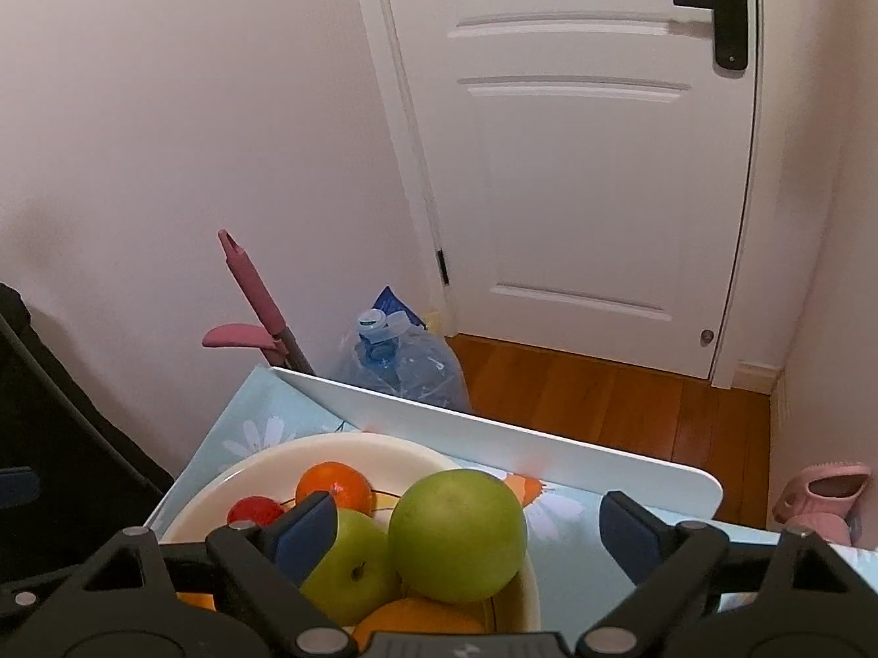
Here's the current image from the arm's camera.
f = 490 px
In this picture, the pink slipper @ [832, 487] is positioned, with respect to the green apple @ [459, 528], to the right.
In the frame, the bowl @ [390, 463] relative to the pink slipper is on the left.
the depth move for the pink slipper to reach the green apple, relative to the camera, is closer
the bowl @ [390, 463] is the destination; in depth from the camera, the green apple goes farther
